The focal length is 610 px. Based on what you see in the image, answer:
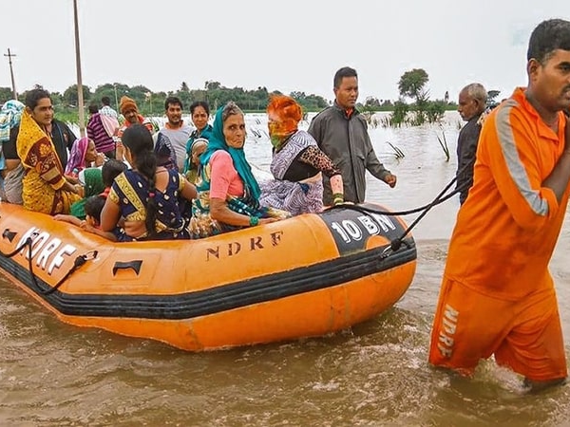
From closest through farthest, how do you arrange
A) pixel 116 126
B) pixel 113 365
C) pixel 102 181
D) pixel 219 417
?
pixel 219 417 < pixel 113 365 < pixel 102 181 < pixel 116 126

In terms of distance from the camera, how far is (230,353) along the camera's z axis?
11.3 feet

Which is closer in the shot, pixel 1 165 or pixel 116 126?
pixel 1 165

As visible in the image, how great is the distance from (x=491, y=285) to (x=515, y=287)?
0.09 metres

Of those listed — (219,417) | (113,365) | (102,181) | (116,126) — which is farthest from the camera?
(116,126)

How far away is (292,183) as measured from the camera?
393cm

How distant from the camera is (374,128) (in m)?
25.3

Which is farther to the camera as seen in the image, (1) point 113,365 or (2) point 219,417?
(1) point 113,365

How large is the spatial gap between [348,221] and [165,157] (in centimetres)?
244

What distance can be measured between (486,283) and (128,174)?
2310mm

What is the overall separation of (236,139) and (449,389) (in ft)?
5.91

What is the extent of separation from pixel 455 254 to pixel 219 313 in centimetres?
138

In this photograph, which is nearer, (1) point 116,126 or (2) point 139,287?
(2) point 139,287

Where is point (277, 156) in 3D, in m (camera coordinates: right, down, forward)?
(-0.05, -0.36, 3.84)

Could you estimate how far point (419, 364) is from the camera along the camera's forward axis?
10.6 ft

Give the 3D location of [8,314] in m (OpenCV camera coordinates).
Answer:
(-1.94, 0.71, 4.22)

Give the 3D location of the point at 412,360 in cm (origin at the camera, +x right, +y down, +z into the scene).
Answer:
(69, 79, 329)

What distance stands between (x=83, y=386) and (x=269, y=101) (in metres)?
2.05

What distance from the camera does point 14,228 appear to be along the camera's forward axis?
4849mm

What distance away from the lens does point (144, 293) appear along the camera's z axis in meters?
3.51

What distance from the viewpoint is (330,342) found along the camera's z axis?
3574mm

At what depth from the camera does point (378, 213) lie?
11.8 feet

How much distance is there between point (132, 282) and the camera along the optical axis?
3575 mm
